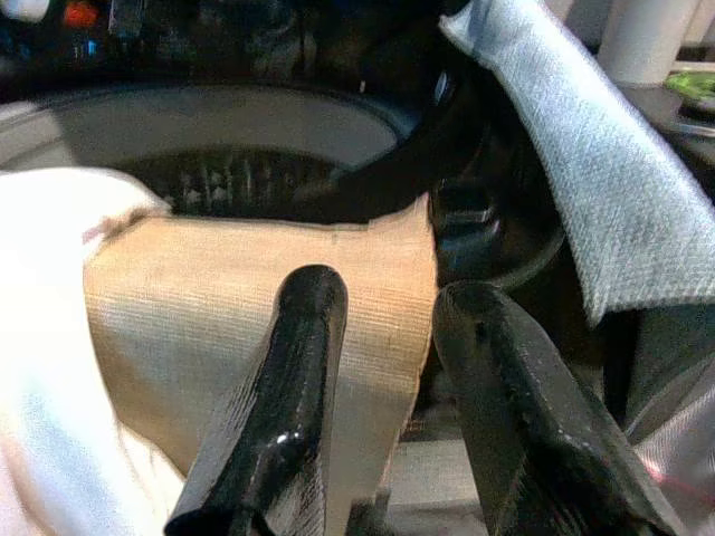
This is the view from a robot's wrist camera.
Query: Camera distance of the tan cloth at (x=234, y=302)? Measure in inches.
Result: 5.7in.
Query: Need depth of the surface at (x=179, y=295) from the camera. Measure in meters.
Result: 0.144m.
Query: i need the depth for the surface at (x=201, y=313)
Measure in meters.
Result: 0.142m.
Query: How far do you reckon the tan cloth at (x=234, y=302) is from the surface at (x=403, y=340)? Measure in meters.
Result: 0.056m.
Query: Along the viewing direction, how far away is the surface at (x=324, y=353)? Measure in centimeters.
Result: 6.9cm.
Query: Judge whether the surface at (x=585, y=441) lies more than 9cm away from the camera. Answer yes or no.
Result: No.
